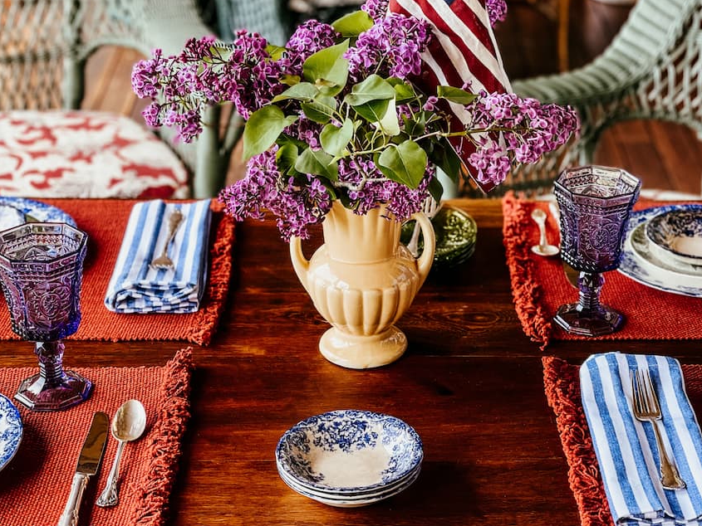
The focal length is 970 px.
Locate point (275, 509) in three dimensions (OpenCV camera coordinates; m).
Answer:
(-0.07, 0.22, 0.88)

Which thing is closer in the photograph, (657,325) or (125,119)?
(657,325)

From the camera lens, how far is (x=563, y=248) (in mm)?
1134

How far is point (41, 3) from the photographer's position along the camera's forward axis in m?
2.24

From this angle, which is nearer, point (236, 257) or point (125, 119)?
point (236, 257)

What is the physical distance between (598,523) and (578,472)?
0.22ft

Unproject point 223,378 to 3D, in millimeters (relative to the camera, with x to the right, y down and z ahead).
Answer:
(-140, 128, 1075)

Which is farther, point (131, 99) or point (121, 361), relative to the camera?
point (131, 99)

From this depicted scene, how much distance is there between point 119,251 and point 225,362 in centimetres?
31

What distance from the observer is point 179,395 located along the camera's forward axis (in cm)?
103

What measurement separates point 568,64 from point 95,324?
320cm

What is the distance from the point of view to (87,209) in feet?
4.73

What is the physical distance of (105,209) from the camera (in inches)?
56.8

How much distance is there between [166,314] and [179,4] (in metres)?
1.25

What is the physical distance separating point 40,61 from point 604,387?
171cm

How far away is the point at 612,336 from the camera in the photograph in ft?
3.72

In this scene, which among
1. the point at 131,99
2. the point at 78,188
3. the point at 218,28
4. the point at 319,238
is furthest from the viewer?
the point at 131,99

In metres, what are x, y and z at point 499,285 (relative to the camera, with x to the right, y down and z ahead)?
(0.19, 0.03, 1.26)

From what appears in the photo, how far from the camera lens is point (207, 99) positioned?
3.03 ft

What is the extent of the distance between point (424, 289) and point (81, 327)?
425 millimetres

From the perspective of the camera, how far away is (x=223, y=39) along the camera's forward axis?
301cm

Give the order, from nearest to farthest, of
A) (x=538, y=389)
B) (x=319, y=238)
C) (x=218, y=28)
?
(x=538, y=389)
(x=319, y=238)
(x=218, y=28)

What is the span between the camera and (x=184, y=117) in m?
0.94
